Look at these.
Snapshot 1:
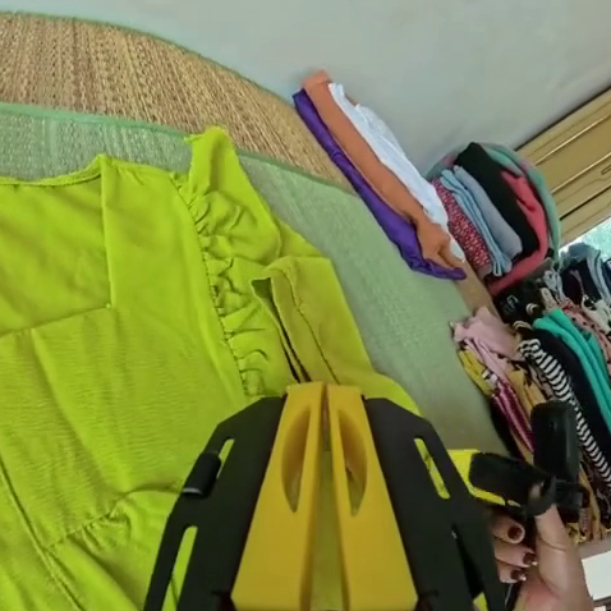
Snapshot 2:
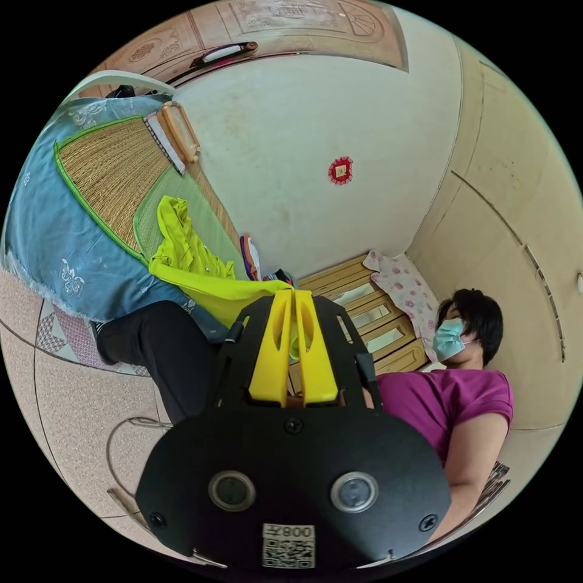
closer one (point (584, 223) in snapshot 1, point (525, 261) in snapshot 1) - point (525, 261) in snapshot 1
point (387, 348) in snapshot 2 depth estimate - 247 cm
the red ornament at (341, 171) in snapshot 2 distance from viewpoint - 158 cm
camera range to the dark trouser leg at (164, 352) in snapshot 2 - 40 cm
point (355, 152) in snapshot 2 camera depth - 138 cm
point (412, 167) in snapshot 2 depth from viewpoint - 163 cm
